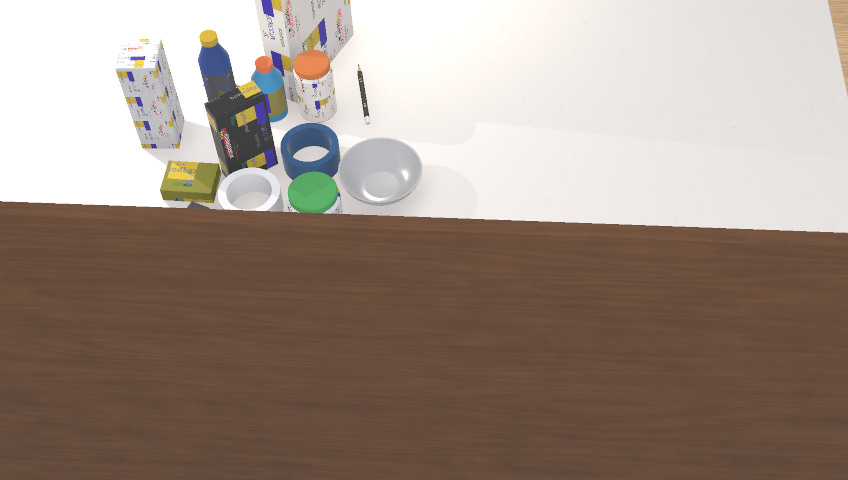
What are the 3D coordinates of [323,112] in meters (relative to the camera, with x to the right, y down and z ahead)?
(-0.178, -0.226, 2.006)

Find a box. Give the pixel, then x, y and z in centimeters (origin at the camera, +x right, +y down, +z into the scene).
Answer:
[150, 93], at (-45.6, -24.4, 188.9)

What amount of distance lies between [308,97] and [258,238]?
27.06 inches

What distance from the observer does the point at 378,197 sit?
75.70 inches

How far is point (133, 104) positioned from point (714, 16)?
109.4 cm

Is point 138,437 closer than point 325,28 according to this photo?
Yes

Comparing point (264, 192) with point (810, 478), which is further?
point (264, 192)

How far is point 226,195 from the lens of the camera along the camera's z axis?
1.882 metres

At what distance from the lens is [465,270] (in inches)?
53.40

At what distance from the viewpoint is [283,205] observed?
6.292ft

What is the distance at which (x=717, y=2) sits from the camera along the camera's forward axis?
2.189 meters

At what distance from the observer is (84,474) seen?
1.927 meters

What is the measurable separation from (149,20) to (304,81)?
0.442m

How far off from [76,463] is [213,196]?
50.0cm

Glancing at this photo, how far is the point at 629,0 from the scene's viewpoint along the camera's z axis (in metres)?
2.198

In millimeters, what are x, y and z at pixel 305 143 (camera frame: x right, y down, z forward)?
(-208, -169, 1990)

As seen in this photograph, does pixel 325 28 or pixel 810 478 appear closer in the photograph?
pixel 810 478

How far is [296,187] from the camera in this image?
5.979ft
